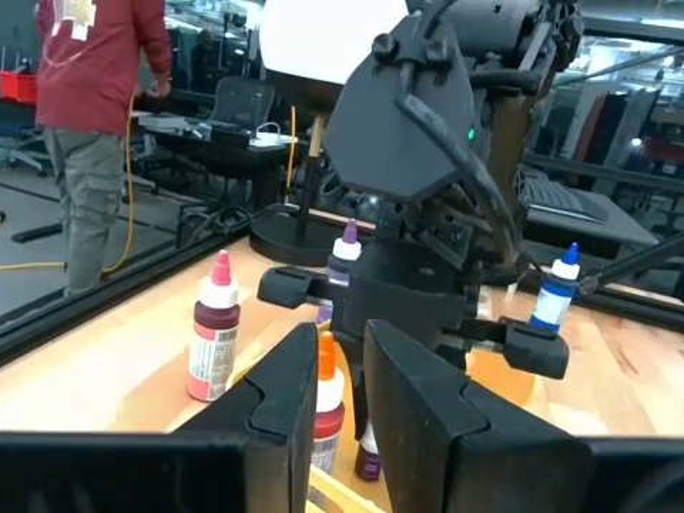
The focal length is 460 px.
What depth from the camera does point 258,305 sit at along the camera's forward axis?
1.717 feet

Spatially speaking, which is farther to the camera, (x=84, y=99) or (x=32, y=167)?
(x=32, y=167)

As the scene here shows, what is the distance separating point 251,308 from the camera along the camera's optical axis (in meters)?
0.516

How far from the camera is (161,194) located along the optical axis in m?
3.678

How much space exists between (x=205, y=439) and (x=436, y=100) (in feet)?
0.624

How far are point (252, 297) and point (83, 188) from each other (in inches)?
48.30

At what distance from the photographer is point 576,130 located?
335.5 centimetres

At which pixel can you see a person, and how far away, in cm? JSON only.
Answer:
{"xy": [100, 114], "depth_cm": 139.3}

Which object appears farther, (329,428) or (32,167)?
(32,167)

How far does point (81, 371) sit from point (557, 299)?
0.517 m

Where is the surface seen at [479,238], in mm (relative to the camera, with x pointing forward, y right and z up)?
(261, 75, 10)

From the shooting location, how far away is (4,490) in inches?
1.29

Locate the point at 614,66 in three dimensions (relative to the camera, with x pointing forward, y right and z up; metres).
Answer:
(3.189, 1.781, 1.251)

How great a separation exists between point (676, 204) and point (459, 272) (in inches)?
152.02

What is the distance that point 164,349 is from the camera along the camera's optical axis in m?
0.405

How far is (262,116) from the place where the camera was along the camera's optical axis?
119.04 inches

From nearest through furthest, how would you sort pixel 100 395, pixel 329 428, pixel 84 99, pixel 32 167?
1. pixel 329 428
2. pixel 100 395
3. pixel 84 99
4. pixel 32 167

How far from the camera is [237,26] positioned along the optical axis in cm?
368.8
